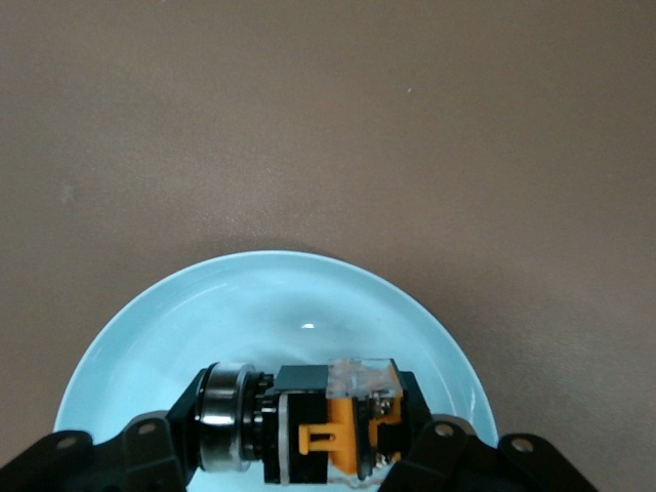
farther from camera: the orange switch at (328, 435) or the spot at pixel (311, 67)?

The spot at pixel (311, 67).

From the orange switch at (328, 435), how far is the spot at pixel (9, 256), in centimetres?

17.0 centimetres.

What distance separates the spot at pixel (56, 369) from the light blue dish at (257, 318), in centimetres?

10.0 centimetres.

